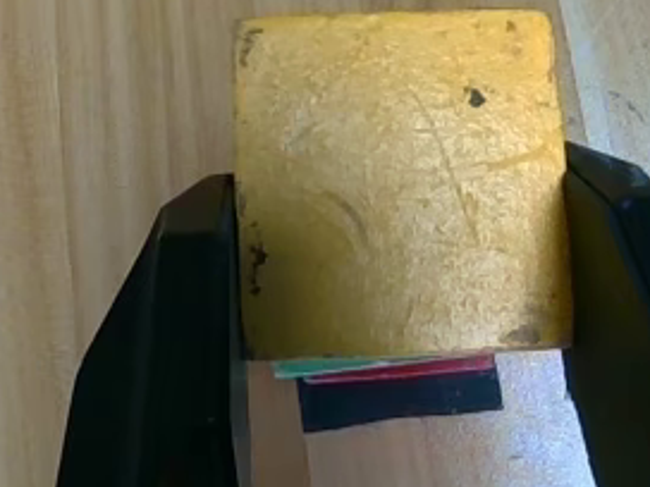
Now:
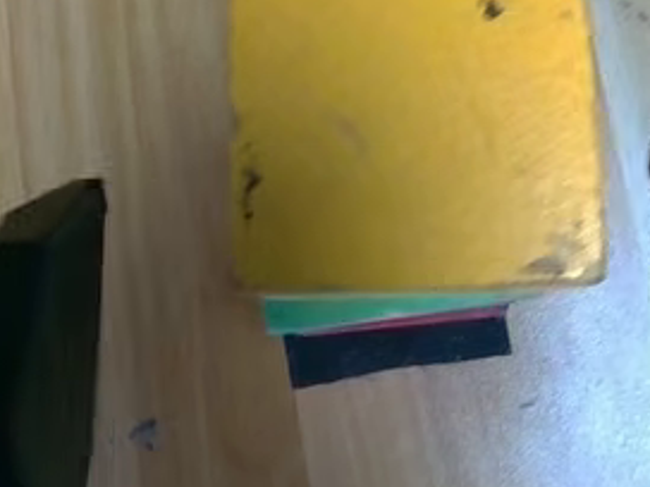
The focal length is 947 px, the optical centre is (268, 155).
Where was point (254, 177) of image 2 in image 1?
[260, 254]
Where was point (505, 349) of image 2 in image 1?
[497, 405]
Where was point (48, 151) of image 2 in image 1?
[92, 210]
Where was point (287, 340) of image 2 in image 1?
[300, 385]
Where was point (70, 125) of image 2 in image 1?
[112, 187]
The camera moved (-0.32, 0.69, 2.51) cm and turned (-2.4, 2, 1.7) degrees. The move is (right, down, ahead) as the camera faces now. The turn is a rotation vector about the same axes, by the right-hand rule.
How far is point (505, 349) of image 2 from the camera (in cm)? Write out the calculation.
Match in image 1: (497, 405)
Lens distortion: small
Without the rotation = (497, 405) rotated by (2.4, -2, -1.7) degrees = (467, 355)
Parallax in x = 467 − 505 = -38 px
Pixels from centre = 467 − 268 = 199 px
Depth = (focal length × move right − pixels from centre × move ahead) ÷ parallax = (947 × (-0.32) − 199 × 2.51) ÷ (-38) = (-303.04 − 499.49) ÷ (-38) = -802.53 ÷ (-38) = 21.1 cm
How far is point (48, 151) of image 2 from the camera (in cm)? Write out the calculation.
Match in image 1: (92, 210)
Lens distortion: small
Without the rotation = (92, 210) rotated by (2.4, -2, -1.7) degrees = (59, 176)
Parallax in y = 176 − 151 = 25 px
Pixels from centre = 176 − 155 = 21 px
Depth = (focal length × move down − pixels from centre × move ahead) ÷ parallax = (947 × 0.69 − 21 × 2.51) ÷ 25 = (653.43 − 52.71) ÷ 25 = 600.72 ÷ 25 = 24.0 cm
